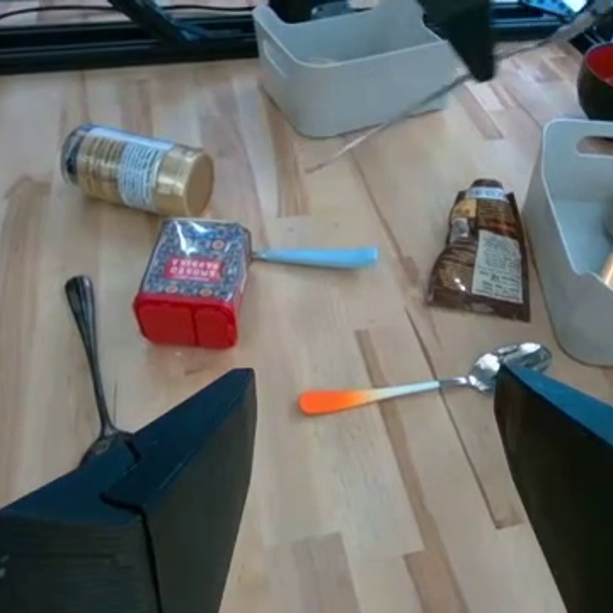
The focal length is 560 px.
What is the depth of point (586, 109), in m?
0.56
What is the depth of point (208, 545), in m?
0.08
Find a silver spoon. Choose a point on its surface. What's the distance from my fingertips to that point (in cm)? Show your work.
Where the fingertips would meet: pixel (389, 396), depth: about 10.9 cm
Silver spoon: pixel (530, 356), depth: about 36.7 cm
Forward = object depth - fingertip depth = 36.7 - 10.9 = 25.8 cm
Right of the fingertips: about 11.9 cm
Down from the fingertips: about 1.8 cm
Distance = sqrt(forward^2 + right^2 + down^2) = sqrt(25.8^2 + 11.9^2 + 1.8^2) = 28.5 cm
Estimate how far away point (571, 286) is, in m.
0.37
